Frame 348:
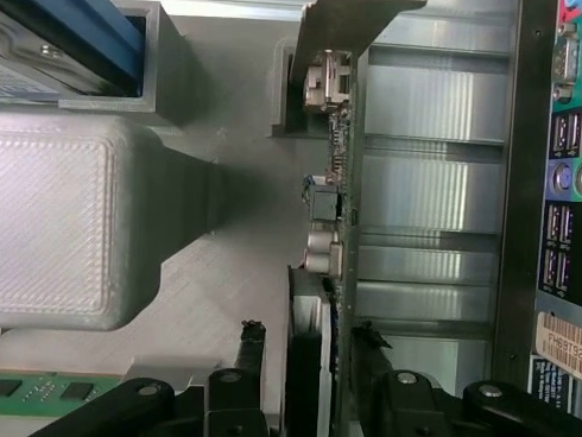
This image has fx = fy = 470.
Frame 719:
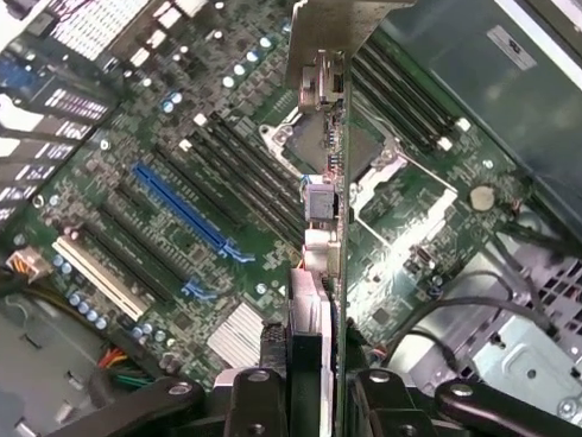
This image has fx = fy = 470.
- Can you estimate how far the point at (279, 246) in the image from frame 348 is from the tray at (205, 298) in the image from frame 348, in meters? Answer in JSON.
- {"result_m": 0.039}
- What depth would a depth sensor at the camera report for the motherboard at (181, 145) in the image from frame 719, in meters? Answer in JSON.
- {"result_m": 0.337}
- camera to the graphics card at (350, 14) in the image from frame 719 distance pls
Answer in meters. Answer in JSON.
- {"result_m": 0.111}
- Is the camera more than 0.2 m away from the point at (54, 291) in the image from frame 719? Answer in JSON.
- {"result": true}
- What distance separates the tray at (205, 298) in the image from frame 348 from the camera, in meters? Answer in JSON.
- {"result_m": 0.203}
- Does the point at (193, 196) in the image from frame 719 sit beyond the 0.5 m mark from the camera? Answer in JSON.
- {"result": false}
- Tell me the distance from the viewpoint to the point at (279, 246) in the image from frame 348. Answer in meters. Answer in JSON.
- {"result_m": 0.202}
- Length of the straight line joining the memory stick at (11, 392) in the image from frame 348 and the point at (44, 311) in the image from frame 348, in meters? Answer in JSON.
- {"result_m": 0.159}
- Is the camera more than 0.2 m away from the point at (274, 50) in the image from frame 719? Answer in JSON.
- {"result": true}
